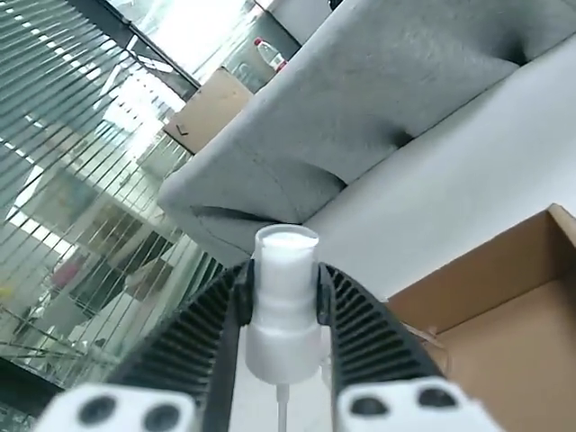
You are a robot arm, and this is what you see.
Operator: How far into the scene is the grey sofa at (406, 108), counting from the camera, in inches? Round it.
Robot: ~19 inches.
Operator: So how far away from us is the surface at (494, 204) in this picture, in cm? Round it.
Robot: ~35 centimetres.
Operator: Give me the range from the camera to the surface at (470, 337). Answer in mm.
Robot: ~287 millimetres.
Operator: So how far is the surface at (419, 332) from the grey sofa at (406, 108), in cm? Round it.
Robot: ~28 centimetres.
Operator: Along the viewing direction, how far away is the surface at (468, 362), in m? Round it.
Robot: ~0.28 metres.
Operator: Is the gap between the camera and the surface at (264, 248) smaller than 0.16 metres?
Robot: Yep.
